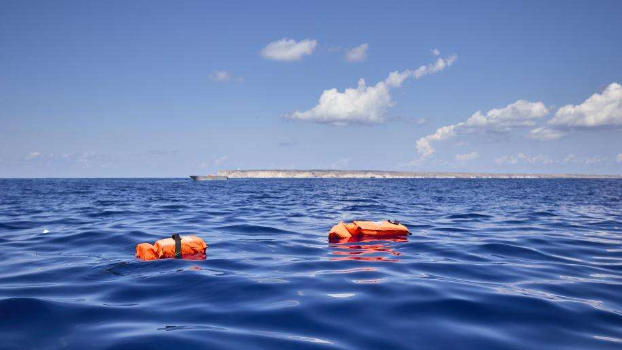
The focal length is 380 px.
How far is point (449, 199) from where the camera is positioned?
3363cm

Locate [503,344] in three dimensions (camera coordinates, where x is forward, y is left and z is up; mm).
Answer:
(4066, -2108, -1858)

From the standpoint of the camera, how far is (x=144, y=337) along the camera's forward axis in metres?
4.07

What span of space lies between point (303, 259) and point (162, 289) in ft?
10.6

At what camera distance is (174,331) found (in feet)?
14.0

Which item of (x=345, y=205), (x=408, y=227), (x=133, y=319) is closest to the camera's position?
(x=133, y=319)

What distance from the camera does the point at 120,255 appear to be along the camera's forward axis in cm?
870

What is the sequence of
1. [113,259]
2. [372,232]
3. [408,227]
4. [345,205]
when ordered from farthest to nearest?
[345,205] > [408,227] > [372,232] > [113,259]

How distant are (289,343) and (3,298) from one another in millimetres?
4322

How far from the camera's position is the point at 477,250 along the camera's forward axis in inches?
377

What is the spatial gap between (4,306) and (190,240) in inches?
145

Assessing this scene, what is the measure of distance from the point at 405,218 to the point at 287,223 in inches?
232

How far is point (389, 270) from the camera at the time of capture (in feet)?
23.9

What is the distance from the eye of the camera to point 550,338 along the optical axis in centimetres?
426

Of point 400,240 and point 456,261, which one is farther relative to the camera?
point 400,240

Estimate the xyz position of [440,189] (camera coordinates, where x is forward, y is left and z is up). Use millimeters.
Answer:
(57630, -19791, -2360)

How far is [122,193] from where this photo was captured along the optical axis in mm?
43019

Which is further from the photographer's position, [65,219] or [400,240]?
[65,219]

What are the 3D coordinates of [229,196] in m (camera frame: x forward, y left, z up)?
(38.99, 8.47, -2.30)

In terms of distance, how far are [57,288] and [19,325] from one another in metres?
1.69

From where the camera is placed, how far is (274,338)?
413 centimetres

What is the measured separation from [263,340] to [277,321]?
607mm

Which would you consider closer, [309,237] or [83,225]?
[309,237]
